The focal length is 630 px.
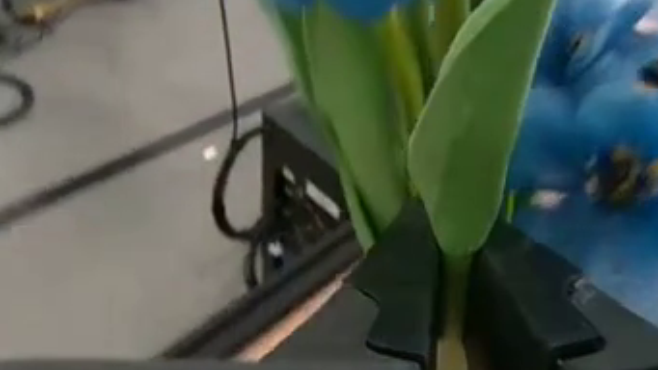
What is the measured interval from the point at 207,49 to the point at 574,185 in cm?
235.1

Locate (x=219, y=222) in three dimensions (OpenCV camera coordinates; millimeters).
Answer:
(-237, 79, 1409)

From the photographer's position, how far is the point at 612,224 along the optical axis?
117 millimetres

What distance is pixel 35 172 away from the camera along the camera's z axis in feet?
5.86

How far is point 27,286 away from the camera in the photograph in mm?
1497

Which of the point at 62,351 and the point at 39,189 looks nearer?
the point at 62,351

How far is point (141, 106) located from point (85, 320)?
0.82m

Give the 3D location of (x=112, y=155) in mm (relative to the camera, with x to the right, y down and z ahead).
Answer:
(-617, -90, 1863)

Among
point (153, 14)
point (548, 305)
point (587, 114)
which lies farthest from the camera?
point (153, 14)

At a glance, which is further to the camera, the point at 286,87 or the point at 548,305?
the point at 286,87

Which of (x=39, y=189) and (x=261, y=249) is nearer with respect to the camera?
(x=261, y=249)

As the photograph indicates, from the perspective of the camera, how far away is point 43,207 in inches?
66.36

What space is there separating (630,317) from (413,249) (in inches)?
1.17

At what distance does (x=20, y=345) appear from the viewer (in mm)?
1380

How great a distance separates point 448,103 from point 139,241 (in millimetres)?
1614

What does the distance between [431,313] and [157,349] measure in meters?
1.41

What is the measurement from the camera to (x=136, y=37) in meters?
2.37

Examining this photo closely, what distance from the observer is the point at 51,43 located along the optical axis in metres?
2.30

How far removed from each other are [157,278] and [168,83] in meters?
0.86

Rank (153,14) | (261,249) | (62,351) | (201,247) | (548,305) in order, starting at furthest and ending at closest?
1. (153,14)
2. (201,247)
3. (62,351)
4. (261,249)
5. (548,305)

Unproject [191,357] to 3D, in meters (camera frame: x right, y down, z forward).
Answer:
(-0.069, 0.087, 0.333)

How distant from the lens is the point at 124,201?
1719mm

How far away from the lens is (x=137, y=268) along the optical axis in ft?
5.08
